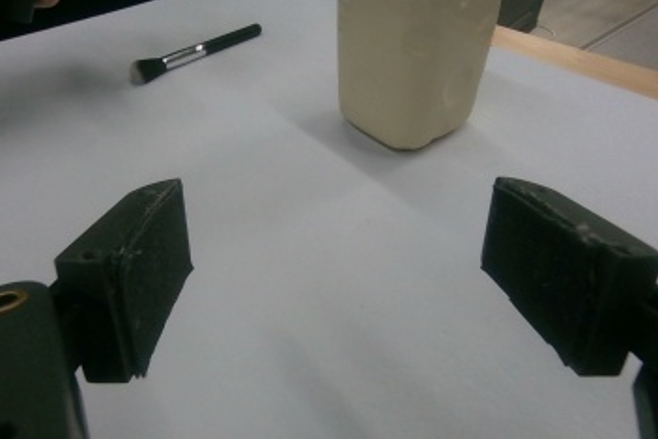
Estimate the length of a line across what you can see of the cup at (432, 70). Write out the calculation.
Physical size ≈ 9.6 cm
Opposite edges: (339, 70), (483, 70)
Size in the image = 483 − 339 = 144 px
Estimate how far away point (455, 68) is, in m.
0.251
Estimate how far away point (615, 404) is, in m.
0.161
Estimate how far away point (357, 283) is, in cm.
21.3
